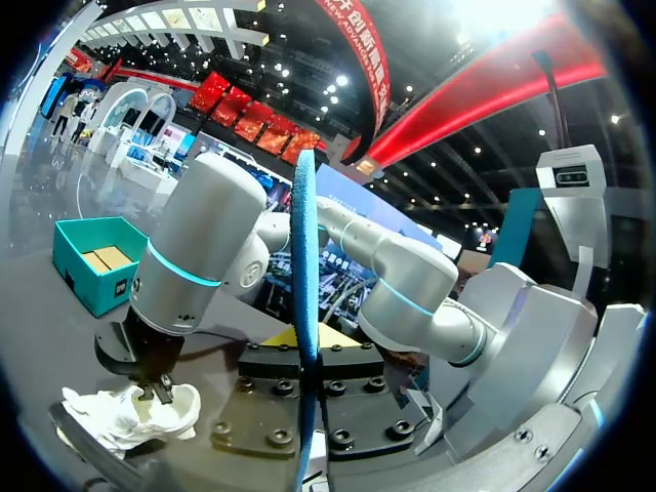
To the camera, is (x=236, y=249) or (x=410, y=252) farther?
(x=410, y=252)

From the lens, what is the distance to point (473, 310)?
413 mm

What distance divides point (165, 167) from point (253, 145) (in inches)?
145.12

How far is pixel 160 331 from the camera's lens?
16.9cm

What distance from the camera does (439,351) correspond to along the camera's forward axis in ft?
1.10

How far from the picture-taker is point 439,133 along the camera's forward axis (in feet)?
12.76

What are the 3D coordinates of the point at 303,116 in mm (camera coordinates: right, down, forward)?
(-564, -4737, 7059)

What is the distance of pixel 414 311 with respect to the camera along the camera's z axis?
1.003ft

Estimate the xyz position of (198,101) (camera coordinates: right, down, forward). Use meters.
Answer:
(-4.512, -5.311, 5.887)

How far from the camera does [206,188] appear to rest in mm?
172

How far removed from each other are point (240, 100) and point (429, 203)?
833.6 centimetres

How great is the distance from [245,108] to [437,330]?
8.66 m

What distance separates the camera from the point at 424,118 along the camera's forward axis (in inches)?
149.51

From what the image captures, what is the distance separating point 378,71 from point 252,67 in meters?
4.63

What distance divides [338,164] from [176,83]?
24.438 ft

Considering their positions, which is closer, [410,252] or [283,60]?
[410,252]

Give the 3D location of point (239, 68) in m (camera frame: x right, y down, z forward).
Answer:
(-2.801, -6.181, 5.362)

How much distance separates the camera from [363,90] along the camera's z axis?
3739 millimetres

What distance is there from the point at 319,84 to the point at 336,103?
2.673 ft

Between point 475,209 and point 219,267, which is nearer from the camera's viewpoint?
point 219,267

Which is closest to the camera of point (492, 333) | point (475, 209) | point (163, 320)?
point (163, 320)

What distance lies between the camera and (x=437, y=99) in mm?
3101

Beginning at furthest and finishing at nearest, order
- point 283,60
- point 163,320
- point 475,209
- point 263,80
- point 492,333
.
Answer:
point 475,209 → point 263,80 → point 283,60 → point 492,333 → point 163,320
